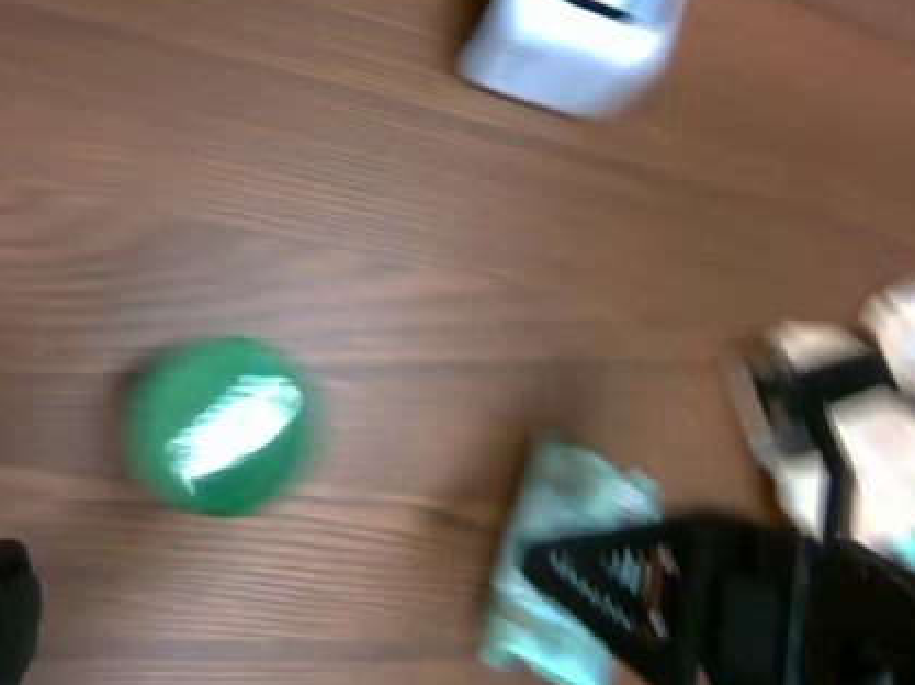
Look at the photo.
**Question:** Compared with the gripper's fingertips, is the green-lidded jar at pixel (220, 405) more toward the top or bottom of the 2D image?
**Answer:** Top.

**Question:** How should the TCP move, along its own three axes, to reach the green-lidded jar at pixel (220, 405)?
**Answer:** 59 millimeters to the left; 63 millimeters down; 146 millimeters forward.

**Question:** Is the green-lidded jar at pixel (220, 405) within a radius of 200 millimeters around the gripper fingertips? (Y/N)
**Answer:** Y.

